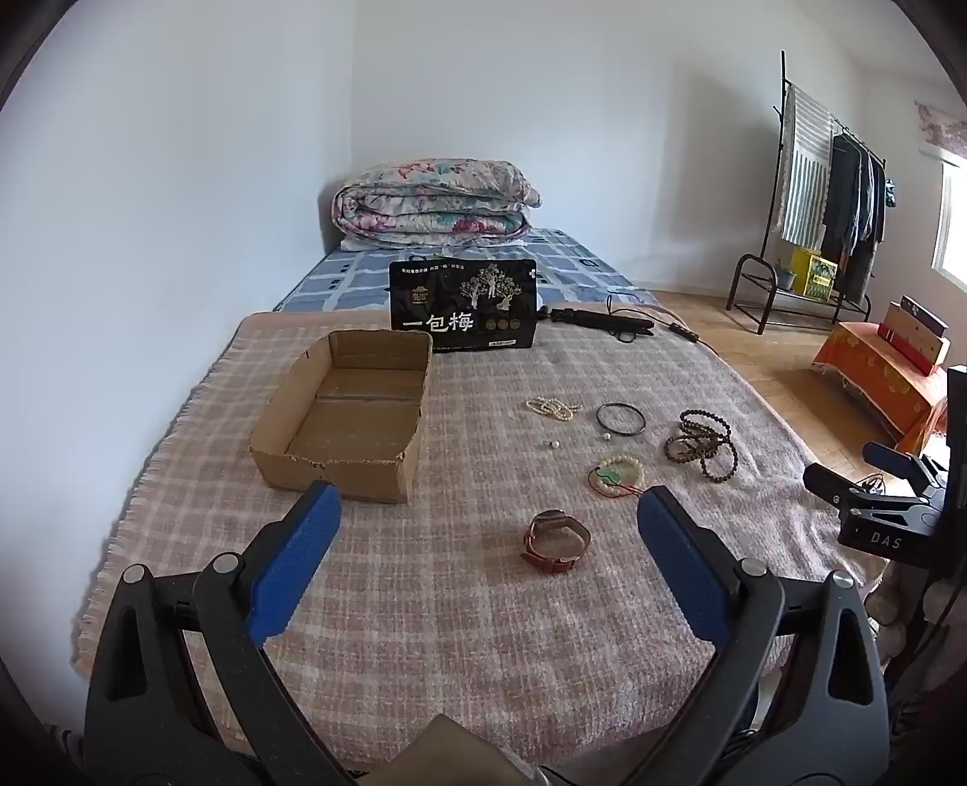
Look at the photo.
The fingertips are 20 cm off the bed.
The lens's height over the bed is 30 cm.
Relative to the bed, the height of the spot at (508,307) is 7 cm.
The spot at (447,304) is 7 cm above the bed.
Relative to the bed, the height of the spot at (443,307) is 7 cm.
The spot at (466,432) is 0 cm above the bed.
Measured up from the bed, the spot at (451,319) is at 5 cm.
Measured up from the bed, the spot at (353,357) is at 2 cm.
